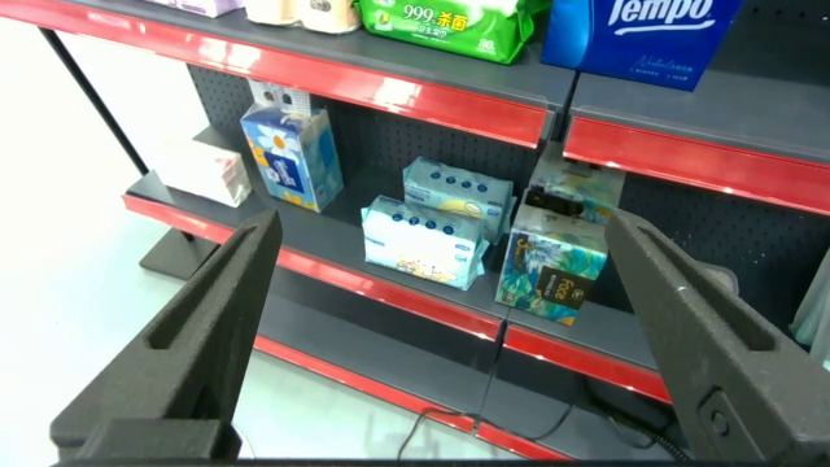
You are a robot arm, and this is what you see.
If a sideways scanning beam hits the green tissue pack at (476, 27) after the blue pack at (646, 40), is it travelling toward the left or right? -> left
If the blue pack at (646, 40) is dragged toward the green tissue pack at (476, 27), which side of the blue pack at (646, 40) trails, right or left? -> right
